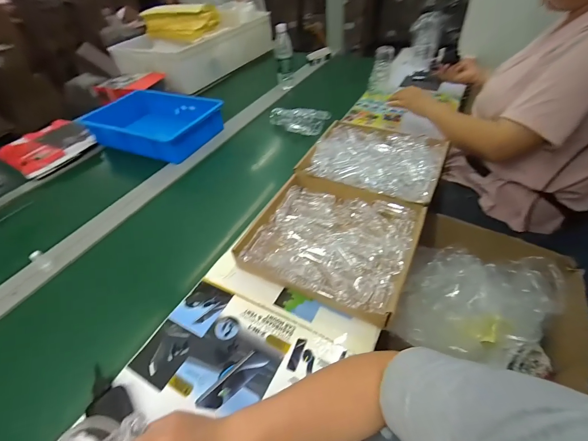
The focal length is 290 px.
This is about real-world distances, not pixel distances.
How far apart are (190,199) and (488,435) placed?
2.775ft

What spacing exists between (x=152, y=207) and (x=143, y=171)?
0.397 meters

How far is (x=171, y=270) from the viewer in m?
0.852

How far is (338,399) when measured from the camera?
0.369 m

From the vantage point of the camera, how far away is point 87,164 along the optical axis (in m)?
0.976

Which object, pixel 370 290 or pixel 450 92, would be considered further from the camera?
pixel 450 92

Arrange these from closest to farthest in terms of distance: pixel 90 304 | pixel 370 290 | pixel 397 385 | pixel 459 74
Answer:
pixel 397 385 → pixel 370 290 → pixel 90 304 → pixel 459 74

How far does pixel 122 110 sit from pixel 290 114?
1.990ft

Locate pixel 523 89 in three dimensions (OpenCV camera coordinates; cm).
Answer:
(54.6, -31.2, 69.1)

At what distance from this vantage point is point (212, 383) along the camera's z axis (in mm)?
438

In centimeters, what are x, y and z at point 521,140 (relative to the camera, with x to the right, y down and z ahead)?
(53.6, -18.8, 68.4)

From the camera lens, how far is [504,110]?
2.372 feet

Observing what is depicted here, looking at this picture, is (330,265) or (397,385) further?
(330,265)

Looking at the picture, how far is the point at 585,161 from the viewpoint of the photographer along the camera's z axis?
2.627 feet

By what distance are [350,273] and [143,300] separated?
0.607m

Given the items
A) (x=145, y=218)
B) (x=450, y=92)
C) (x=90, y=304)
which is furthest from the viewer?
(x=450, y=92)

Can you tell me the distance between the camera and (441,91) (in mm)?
1138

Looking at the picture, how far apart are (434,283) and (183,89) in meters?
1.281

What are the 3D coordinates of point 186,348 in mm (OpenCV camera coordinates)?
(-176, 210, 477)

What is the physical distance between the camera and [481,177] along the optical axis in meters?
0.847

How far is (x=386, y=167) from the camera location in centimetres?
69.1

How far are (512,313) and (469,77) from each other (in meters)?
0.774
